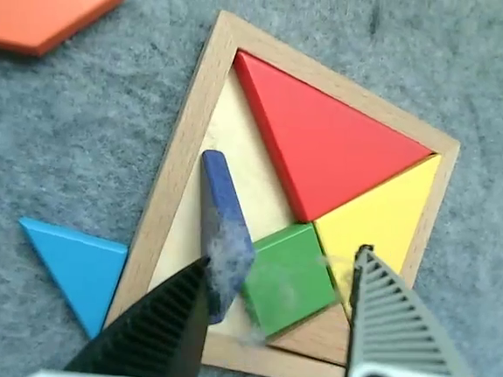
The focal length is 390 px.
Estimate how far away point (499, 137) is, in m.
0.211
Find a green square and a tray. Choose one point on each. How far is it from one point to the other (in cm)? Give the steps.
Green square: pixel (289, 275), depth ~ 15.6 cm
Tray: pixel (180, 140), depth ~ 14.0 cm
Difference across the image ~ 6.5 cm
Depth difference = 15.6 - 14.0 = 1.6 cm
Total distance = sqrt(difference across the image**2 + depth difference**2) = sqrt(6.5**2 + 1.6**2) = 6.7 cm
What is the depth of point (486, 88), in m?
0.206
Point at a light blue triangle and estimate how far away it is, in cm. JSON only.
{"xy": [79, 262], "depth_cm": 13.0}
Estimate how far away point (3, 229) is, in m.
0.129
